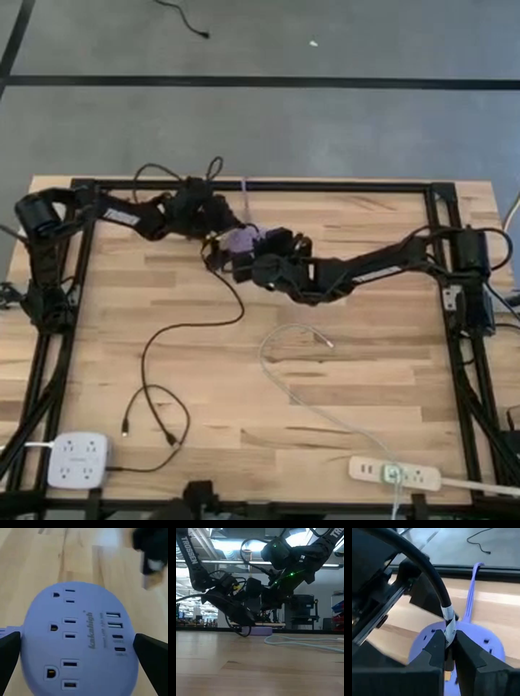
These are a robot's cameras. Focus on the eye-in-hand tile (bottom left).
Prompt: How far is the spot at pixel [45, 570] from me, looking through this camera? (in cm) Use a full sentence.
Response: The depth of the spot at pixel [45, 570] is 20 centimeters.

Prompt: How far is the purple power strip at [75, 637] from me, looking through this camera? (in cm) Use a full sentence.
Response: The depth of the purple power strip at [75, 637] is 11 centimeters.

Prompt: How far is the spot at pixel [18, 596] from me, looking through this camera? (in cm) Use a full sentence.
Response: The depth of the spot at pixel [18, 596] is 17 centimeters.

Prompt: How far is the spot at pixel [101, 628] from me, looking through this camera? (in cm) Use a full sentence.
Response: The depth of the spot at pixel [101, 628] is 12 centimeters.

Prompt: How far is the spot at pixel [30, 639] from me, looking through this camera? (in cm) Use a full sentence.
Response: The depth of the spot at pixel [30, 639] is 11 centimeters.

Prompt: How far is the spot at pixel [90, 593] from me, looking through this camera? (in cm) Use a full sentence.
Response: The depth of the spot at pixel [90, 593] is 14 centimeters.

